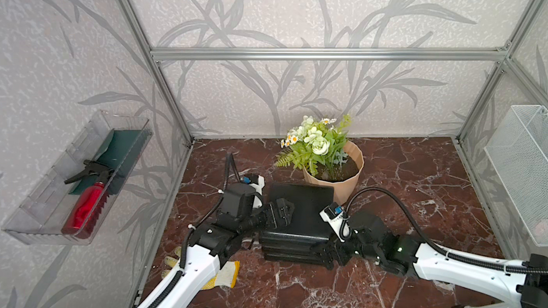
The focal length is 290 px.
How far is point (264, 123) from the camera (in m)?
1.217
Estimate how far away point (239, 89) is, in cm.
109.3
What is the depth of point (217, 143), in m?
1.215
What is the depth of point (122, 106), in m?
0.858
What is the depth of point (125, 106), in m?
0.868
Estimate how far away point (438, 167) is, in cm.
113.0
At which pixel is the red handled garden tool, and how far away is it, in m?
(82, 219), 0.565 m
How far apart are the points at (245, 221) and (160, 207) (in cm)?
58.4
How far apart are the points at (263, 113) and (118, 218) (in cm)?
62.0
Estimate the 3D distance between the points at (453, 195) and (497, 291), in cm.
62.7
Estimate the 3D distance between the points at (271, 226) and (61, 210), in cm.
45.9
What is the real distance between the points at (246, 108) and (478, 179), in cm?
97.9
